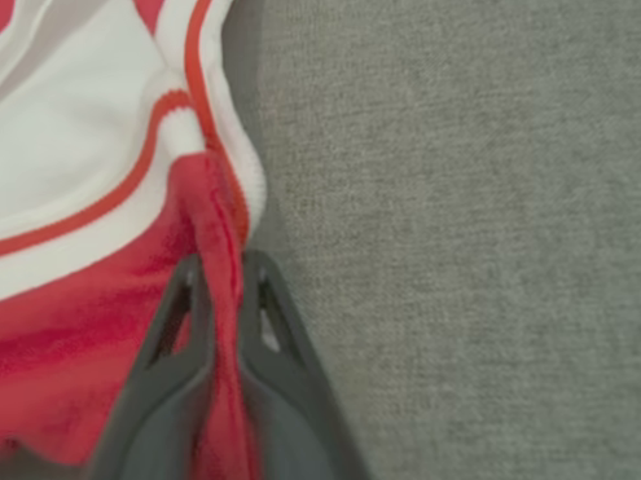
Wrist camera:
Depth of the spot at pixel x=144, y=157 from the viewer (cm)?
13.4 centimeters, roughly.
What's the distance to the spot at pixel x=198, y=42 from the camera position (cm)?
Close to 15.1 centimeters.
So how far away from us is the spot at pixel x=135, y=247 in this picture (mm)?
Looks like 123 millimeters.
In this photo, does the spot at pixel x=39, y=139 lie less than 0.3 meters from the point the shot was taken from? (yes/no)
yes
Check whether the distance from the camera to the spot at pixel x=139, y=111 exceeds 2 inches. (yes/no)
yes
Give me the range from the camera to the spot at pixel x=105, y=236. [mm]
I'd say 126 millimeters.
